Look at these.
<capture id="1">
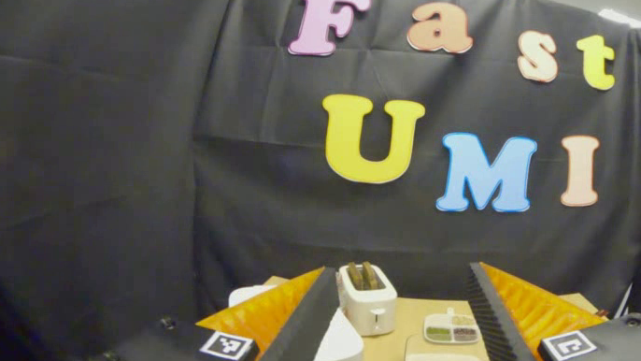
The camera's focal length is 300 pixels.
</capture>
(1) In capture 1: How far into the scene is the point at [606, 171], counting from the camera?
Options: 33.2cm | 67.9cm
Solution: 67.9cm
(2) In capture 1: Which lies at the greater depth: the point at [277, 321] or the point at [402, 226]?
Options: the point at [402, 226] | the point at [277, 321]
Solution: the point at [402, 226]
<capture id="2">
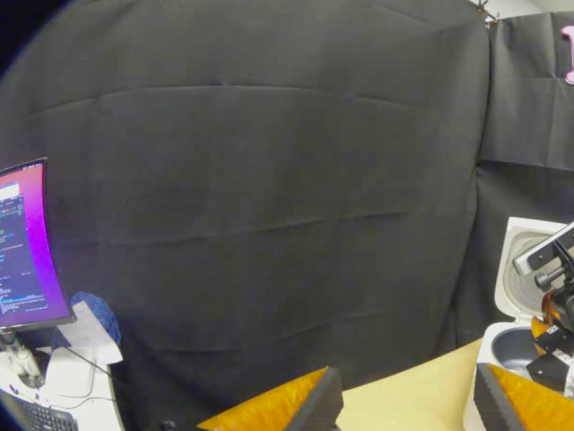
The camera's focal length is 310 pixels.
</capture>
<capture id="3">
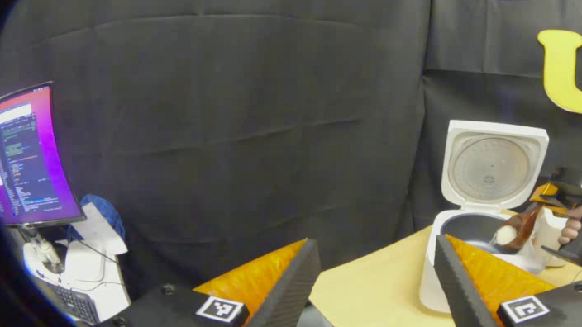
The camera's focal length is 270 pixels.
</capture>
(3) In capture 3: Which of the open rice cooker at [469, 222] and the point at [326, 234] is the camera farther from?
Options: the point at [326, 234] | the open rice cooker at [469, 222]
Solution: the point at [326, 234]
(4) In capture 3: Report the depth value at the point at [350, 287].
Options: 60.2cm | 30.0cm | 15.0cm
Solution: 60.2cm
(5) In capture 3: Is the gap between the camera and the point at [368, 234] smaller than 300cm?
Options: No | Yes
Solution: Yes
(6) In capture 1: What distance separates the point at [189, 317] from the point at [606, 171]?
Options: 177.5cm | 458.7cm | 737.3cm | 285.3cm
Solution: 177.5cm
